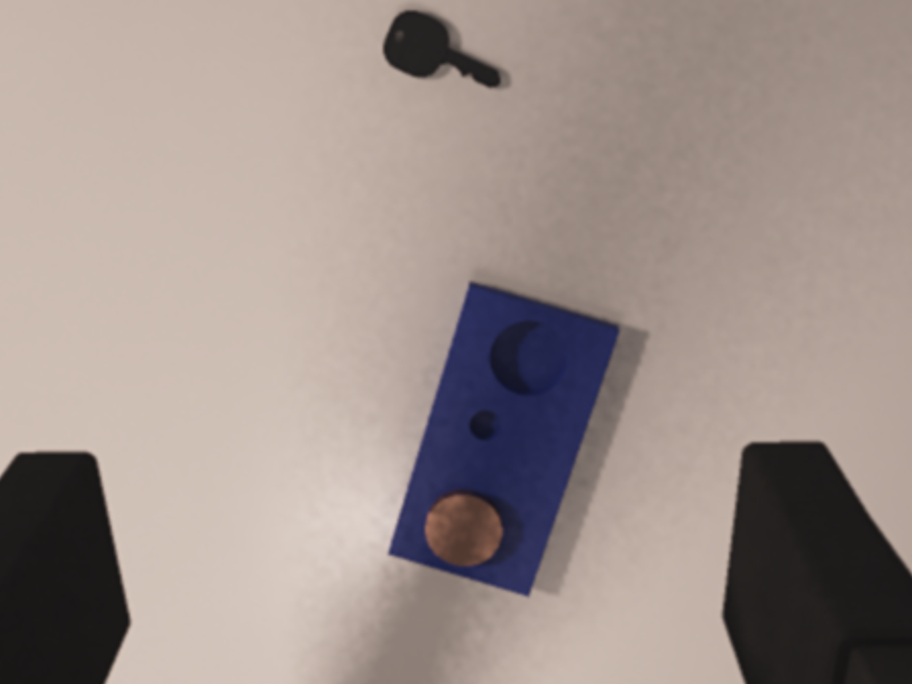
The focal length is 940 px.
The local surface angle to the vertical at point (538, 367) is 90 degrees.
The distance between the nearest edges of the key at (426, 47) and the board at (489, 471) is 80 millimetres.
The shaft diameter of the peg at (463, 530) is 32 millimetres.
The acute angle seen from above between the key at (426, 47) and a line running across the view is 25 degrees.
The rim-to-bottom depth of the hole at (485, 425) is 7 millimetres.
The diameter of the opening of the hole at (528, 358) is 32 millimetres.
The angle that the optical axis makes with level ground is 74 degrees.
